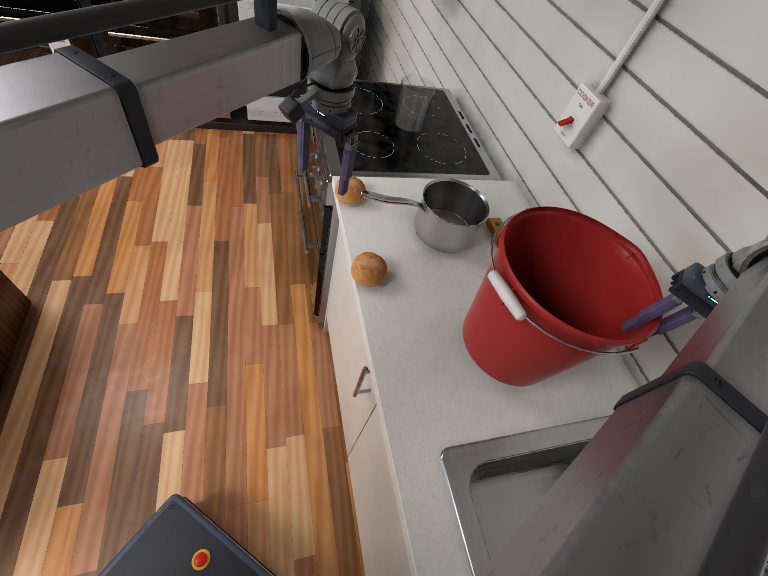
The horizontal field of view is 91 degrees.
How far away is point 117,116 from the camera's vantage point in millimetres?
290

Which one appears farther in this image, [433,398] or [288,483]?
[288,483]

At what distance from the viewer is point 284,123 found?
265.7 cm

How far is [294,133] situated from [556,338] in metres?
2.606

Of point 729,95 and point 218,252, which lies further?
point 218,252

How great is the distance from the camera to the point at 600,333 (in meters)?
0.704

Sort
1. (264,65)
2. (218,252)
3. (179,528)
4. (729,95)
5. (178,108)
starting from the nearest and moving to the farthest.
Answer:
1. (178,108)
2. (264,65)
3. (729,95)
4. (179,528)
5. (218,252)

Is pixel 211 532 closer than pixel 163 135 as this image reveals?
No

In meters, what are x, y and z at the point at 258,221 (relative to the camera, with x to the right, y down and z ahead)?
(-0.714, -0.379, 2.151)

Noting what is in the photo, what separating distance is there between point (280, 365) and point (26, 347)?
99.3cm

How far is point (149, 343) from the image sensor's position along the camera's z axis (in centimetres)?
162.3

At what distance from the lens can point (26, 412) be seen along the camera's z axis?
4.547 ft

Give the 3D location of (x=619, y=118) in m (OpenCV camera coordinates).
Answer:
(0.557, -0.401, 0.893)

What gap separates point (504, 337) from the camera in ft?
2.131

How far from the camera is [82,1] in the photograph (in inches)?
76.18

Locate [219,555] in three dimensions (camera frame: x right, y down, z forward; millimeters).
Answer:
(-461, 750, 1059)

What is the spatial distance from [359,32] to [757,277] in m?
0.513

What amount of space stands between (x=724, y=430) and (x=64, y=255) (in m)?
2.327

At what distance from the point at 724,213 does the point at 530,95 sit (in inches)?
27.24

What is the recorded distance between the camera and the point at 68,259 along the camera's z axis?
5.826 ft

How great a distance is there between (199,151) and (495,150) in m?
1.908

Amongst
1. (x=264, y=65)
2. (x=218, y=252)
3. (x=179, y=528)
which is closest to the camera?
(x=264, y=65)

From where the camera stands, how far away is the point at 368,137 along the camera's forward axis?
4.181ft
